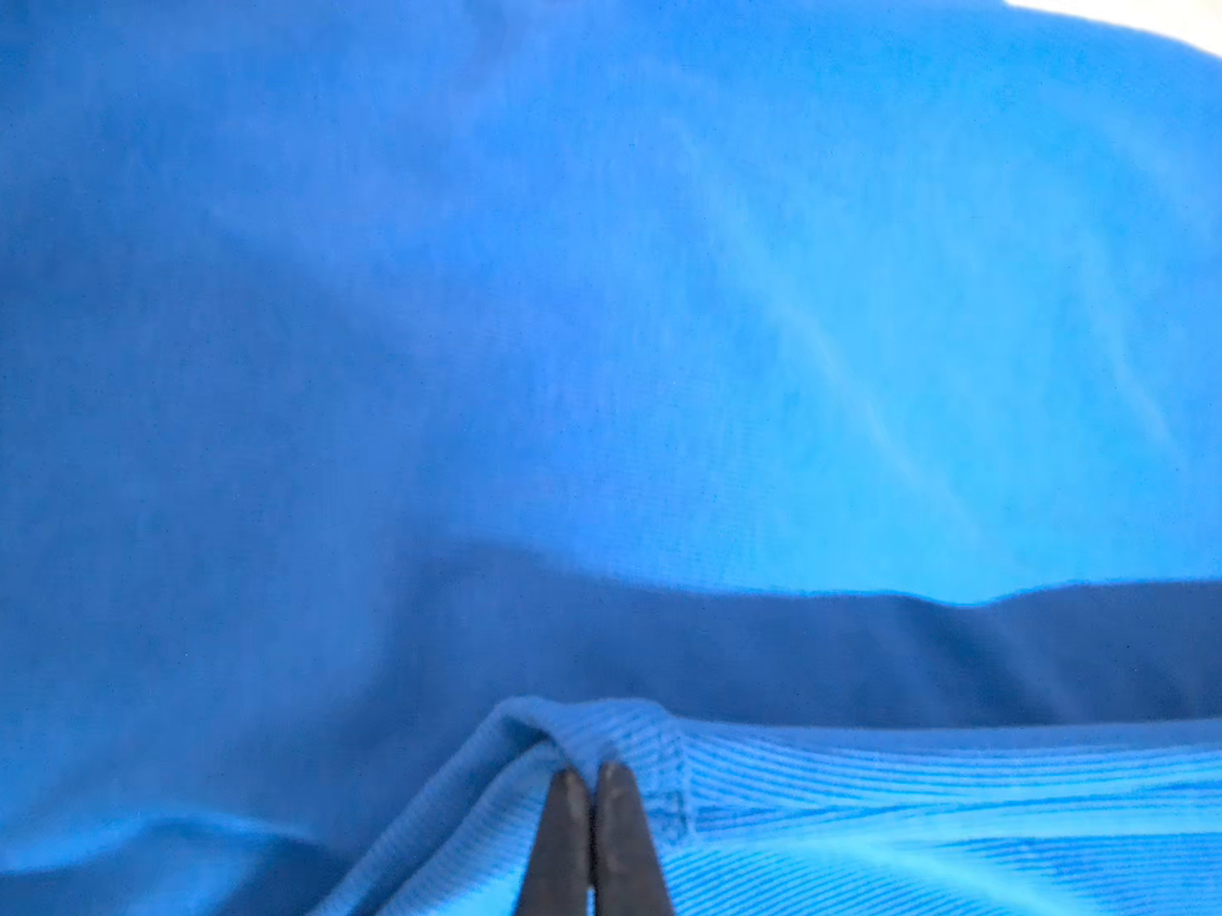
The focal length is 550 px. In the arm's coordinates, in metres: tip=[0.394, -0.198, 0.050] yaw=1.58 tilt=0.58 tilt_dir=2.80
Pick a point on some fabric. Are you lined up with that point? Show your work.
Fabric: pixel (385, 366)
Spot straight below the gripper: (546, 726)
Offset right in the picture: about -0.037 m
Offset up in the picture: about 0.080 m
Picture right, in the arm's axes = (cos(yaw), sin(yaw)) = (cos(1.58), sin(1.58)) = (-0.009, 1.000)
Picture up, in the arm's axes = (-sin(yaw), cos(yaw)) = (-1.000, -0.009)
Move = offset right * picture right + offset up * picture up = -0.037 * (-0.009, 1.000) + 0.080 * (-1.000, -0.009) = (-0.080, -0.038) m
Target = tip + move = (0.394, -0.198) + (-0.080, -0.038) = (0.314, -0.236) m
Length of the move = sqrt((-0.080)^2 + (-0.038)^2) = 0.089 m
Lined up (within 0.02 m)? 0.089 >= 0.02, so no
